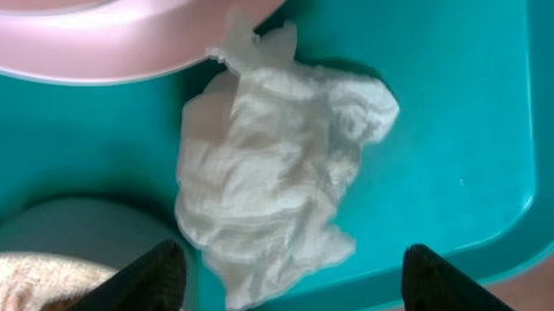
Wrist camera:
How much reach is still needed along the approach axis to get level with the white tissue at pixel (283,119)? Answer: around 2.8 centimeters
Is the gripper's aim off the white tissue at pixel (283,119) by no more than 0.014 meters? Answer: no
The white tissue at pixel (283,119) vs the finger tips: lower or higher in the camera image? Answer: higher
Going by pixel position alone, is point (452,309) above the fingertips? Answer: no
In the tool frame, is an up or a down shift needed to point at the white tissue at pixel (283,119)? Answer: up
